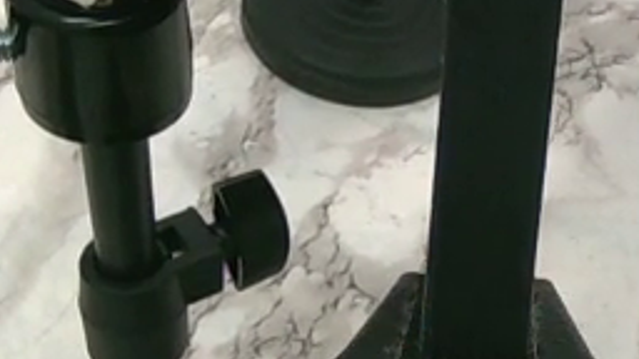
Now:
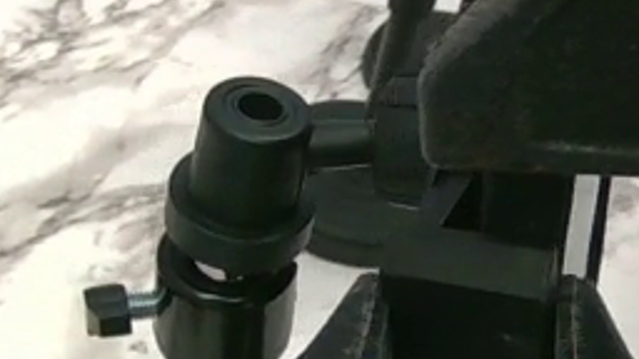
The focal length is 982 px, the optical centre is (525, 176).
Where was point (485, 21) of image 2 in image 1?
moved
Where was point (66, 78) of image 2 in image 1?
out of view
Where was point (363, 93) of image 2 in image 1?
out of view
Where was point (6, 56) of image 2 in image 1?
out of view
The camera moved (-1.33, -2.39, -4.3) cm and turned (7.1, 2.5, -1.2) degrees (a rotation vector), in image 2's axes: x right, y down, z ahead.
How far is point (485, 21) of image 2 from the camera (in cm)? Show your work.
Match in image 1: it moved, so can't triangulate
Depth ≈ 10.9 cm
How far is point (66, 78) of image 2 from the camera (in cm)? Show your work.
Match in image 1: out of view, so can't triangulate
Depth ≈ 51.9 cm
